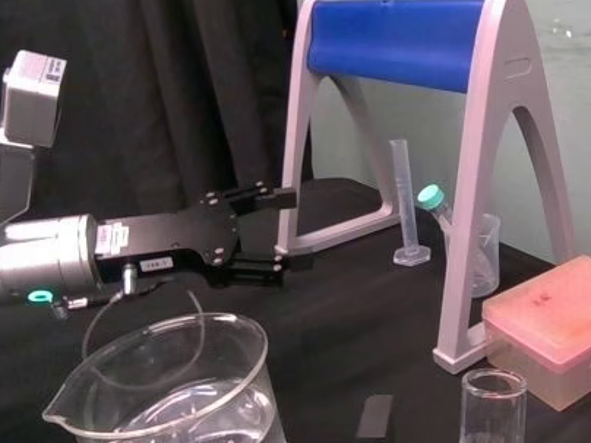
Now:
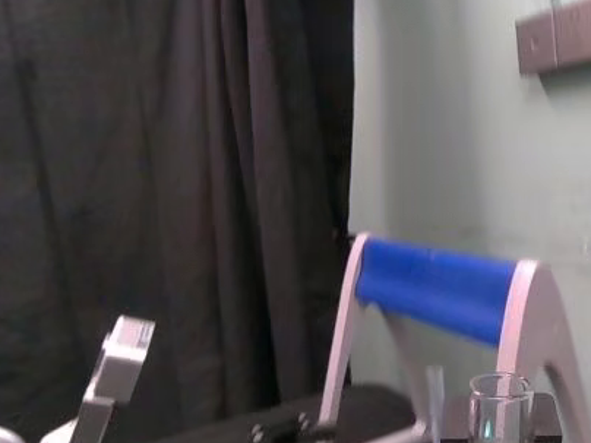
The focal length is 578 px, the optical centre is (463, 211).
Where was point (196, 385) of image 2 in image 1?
[154, 194]
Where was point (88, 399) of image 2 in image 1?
[0, 143]
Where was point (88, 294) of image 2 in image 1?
hidden
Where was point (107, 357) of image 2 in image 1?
[10, 90]
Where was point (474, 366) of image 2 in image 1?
[440, 165]
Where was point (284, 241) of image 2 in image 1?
[226, 30]
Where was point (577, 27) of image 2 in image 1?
out of view
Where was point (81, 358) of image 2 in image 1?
hidden
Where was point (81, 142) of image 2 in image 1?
out of view
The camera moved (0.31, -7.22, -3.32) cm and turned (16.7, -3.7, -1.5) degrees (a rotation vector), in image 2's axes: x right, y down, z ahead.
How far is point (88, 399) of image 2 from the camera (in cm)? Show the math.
In image 1: (0, 143)
Lens distortion: too large to triangulate
Depth by eye ≈ 37.6 cm
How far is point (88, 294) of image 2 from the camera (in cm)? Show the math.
In image 1: hidden, so can't triangulate
Depth by eye ≈ 114.8 cm
